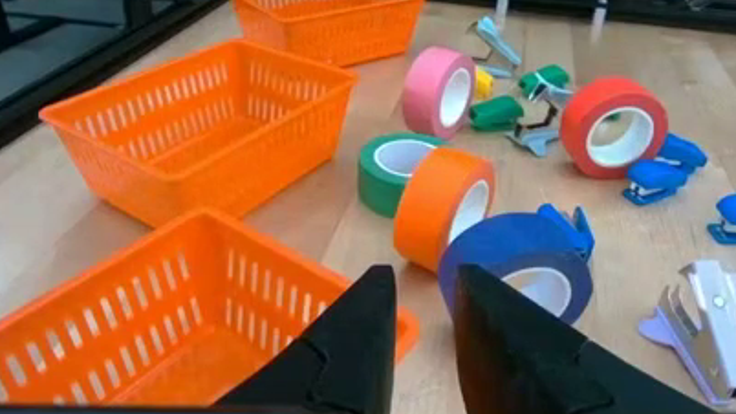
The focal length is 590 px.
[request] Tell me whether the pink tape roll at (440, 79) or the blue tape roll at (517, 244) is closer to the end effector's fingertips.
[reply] The blue tape roll
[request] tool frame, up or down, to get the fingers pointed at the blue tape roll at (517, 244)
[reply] Down
